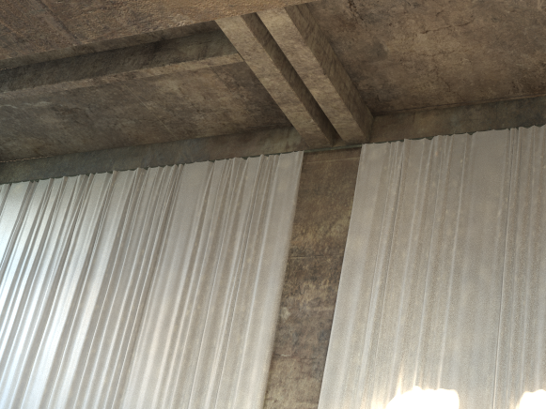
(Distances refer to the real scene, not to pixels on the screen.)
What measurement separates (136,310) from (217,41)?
4.74 m

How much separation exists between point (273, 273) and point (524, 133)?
14.9 ft

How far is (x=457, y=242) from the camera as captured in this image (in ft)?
39.6

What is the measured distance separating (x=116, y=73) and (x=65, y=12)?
368 inches

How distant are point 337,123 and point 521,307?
4.45 meters

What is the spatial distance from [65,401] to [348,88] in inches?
274

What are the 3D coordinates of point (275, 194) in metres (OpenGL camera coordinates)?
(0.06, 0.16, -14.15)

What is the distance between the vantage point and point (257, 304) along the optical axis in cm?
1316

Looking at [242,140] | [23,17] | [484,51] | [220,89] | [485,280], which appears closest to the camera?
[23,17]

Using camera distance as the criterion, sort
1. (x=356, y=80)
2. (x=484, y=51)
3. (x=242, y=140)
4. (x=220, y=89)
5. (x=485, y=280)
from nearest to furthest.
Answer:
(x=485, y=280) → (x=484, y=51) → (x=356, y=80) → (x=220, y=89) → (x=242, y=140)

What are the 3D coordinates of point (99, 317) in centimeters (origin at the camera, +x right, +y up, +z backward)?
(-299, -197, -1452)

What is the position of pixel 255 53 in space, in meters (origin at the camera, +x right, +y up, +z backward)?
(-0.25, 2.22, -12.56)

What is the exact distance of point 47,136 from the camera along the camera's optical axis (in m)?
17.0

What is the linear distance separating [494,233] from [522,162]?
122cm

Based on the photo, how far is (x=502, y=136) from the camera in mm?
12656

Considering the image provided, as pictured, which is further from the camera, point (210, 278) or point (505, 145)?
point (210, 278)

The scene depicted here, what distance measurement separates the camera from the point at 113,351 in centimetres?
1402

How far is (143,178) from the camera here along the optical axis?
15.9 meters

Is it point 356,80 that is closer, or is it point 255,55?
point 255,55

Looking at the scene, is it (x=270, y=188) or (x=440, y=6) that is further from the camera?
(x=270, y=188)

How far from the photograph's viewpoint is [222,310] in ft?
44.2

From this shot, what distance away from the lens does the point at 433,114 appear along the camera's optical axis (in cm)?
1370

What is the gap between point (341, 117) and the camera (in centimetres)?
1354
